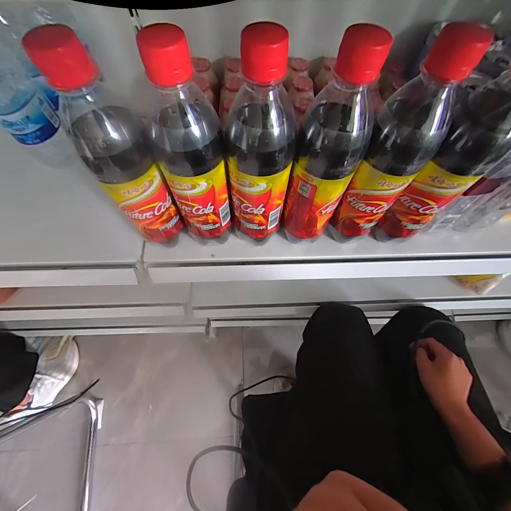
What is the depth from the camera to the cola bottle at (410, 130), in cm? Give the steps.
Opposite edges: (461, 21), (357, 237)
True span parallel to the image plane ≈ 23.9 cm
Span in the image = √((461 − 357)² + (237 − 21)²) = 240 px
Focal length ≈ 250 px
Distance = focal length × true span ÷ span in the image = 250 × 23.9 ÷ 240 = 24.9 cm
